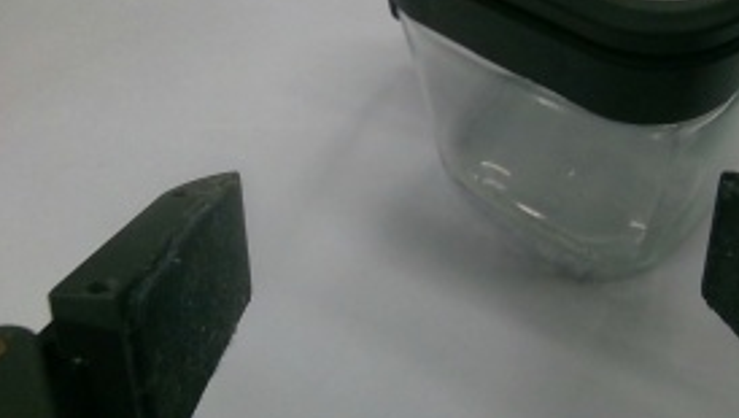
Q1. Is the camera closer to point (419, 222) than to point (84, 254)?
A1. yes

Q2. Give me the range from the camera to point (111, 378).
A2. ~2.7 in

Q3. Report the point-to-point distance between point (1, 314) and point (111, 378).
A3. ~5.8 in

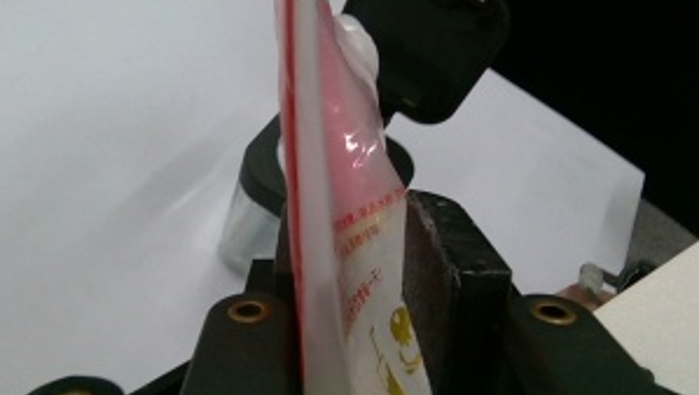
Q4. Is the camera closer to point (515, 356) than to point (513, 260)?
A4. yes

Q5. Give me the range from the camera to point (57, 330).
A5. ~9.1 in

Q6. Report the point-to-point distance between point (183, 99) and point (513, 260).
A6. ~10.1 in

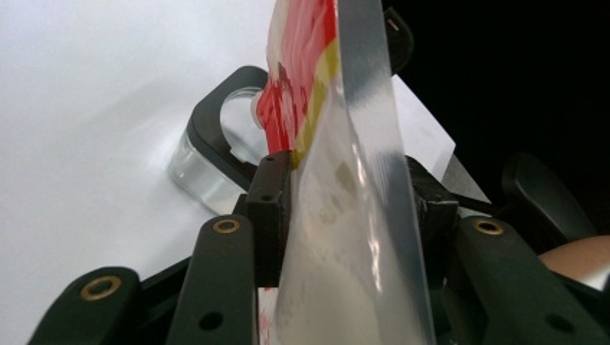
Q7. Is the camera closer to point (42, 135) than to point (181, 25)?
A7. yes

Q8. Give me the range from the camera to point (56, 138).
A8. ~8.1 in

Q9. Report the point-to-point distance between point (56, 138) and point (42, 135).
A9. ~0.3 in

